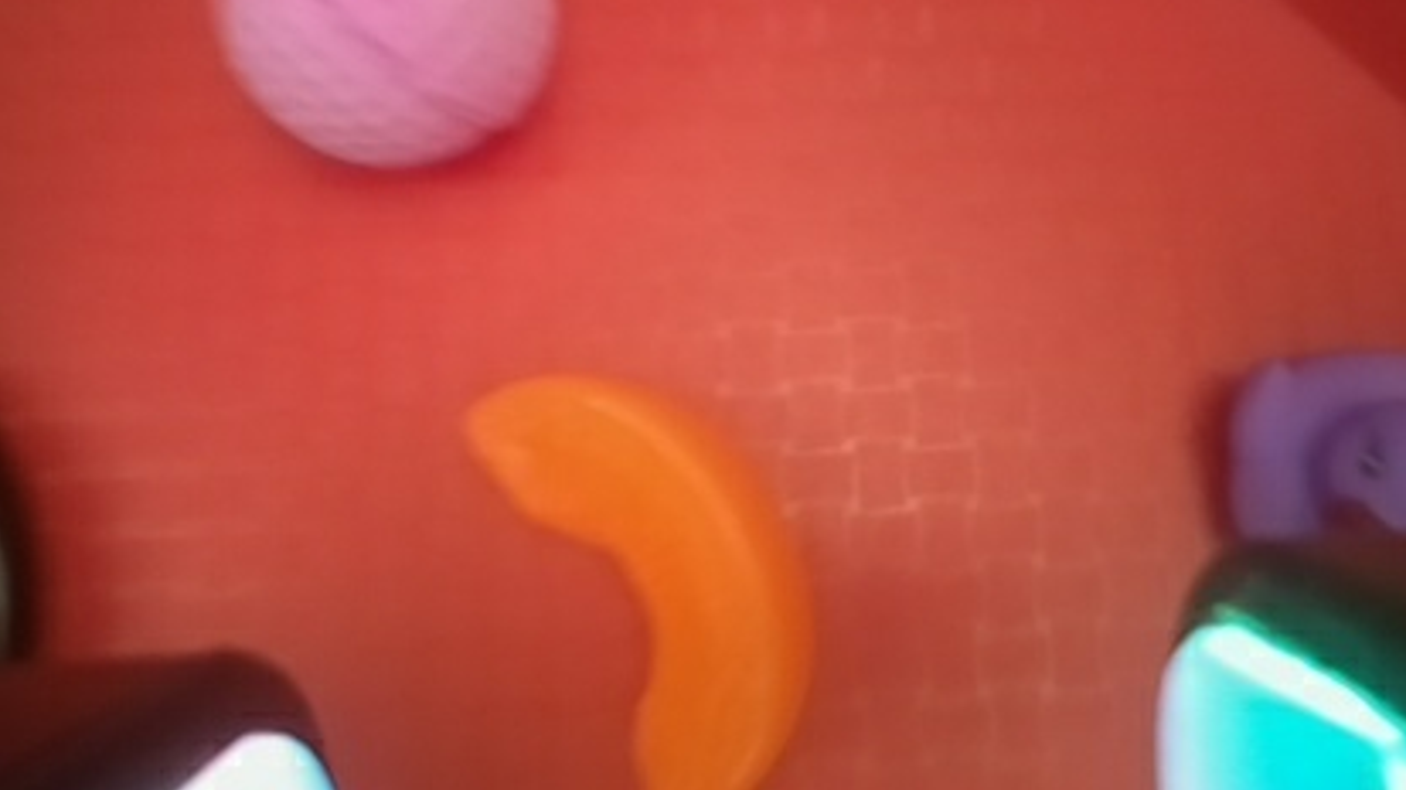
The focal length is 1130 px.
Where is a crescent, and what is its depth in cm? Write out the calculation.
Pixel: (662, 583)
Edge pixels: (574, 375), (769, 772)
Apparent span = sqrt((769 - 574)^2 + (772 - 375)^2) = 442 px
True span: about 5.3 cm
Depth = focal length * true span / apparent span = 1130 * 5.3 / 442 = 13.5 cm
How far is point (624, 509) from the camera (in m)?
0.137
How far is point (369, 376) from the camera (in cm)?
14.9
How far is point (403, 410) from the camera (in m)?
0.149
